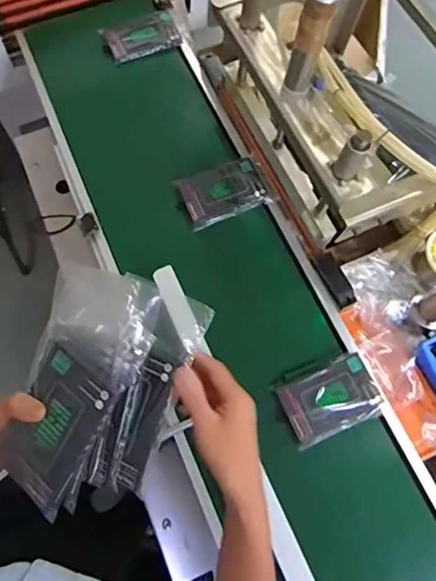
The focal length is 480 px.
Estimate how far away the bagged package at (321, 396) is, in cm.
68.1
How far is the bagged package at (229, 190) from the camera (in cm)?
81.0
